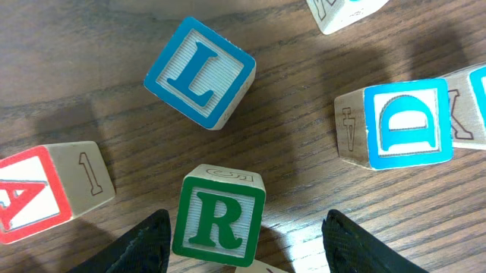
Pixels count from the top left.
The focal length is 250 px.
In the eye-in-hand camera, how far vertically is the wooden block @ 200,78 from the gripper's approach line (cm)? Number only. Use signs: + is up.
5.2
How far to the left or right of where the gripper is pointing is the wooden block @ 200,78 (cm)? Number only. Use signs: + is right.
-1.5
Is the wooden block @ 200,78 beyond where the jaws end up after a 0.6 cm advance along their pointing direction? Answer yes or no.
Yes
